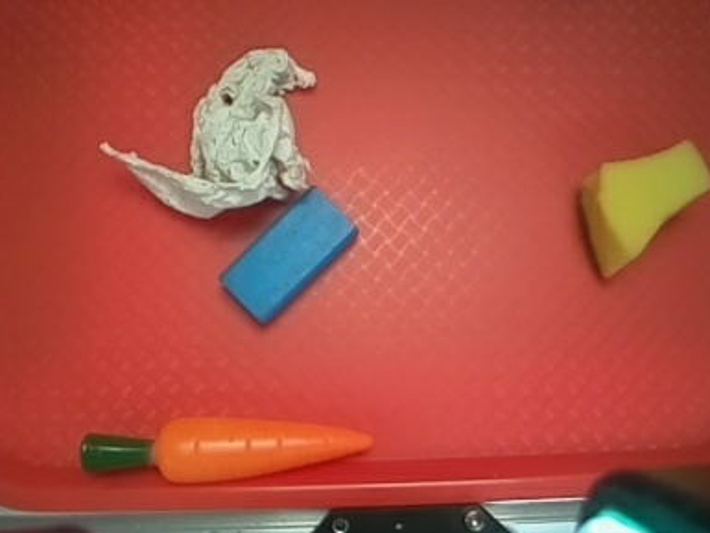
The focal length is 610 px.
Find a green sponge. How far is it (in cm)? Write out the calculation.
Position in the image: (642, 207)
Edge pixels: (588, 239), (694, 143)
Size in the image = sqrt((694 - 588)^2 + (239 - 143)^2) = 143 px
Physical size: about 6.9 cm
Depth = focal length * physical size / size in the image = 610 * 6.9 / 143 = 29.4 cm
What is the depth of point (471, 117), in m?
0.299
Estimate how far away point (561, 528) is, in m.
0.285
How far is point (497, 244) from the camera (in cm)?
29.5
